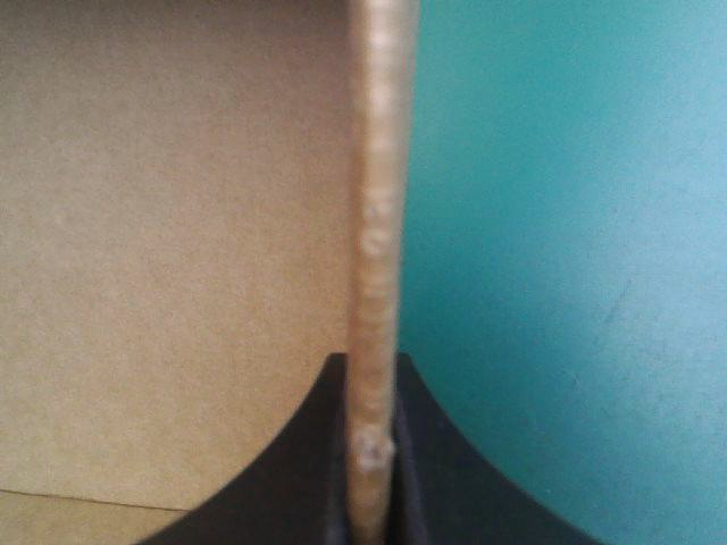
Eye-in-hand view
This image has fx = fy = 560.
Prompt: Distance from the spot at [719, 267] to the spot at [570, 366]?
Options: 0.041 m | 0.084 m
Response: 0.084 m

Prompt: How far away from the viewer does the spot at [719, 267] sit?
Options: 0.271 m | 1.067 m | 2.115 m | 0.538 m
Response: 0.271 m

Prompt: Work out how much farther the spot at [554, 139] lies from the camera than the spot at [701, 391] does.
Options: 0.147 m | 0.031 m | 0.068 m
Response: 0.068 m

